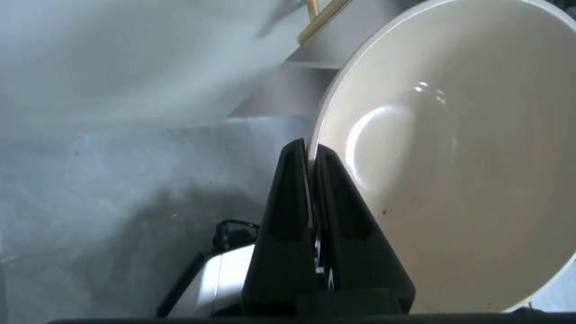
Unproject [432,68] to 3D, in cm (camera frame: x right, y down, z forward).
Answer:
(7.1, -4.7, 14.2)

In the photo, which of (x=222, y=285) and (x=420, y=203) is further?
(x=222, y=285)

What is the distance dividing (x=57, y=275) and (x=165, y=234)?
0.223 m

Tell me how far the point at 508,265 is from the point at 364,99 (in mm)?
108

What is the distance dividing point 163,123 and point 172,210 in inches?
9.68

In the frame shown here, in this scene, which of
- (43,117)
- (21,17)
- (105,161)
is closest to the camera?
(21,17)

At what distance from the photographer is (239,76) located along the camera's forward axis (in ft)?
1.288

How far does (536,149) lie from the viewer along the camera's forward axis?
0.144 m

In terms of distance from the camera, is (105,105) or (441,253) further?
(105,105)

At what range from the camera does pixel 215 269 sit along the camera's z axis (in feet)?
1.746

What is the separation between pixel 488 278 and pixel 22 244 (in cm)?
78.0

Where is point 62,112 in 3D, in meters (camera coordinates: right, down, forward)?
(-0.309, -0.072, 0.395)

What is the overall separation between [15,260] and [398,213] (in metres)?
0.751

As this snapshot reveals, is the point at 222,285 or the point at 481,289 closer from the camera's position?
the point at 481,289

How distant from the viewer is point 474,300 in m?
0.137

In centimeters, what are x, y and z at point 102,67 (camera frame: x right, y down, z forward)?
(-18.8, -10.0, 29.3)

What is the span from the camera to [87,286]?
0.632 meters

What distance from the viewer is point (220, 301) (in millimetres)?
534

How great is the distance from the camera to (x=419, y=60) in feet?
0.448

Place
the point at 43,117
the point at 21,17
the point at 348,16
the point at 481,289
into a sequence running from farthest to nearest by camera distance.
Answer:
the point at 348,16, the point at 43,117, the point at 21,17, the point at 481,289

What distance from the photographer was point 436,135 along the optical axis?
16.0 centimetres

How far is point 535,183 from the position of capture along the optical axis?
145 millimetres

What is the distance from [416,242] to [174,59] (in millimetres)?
286
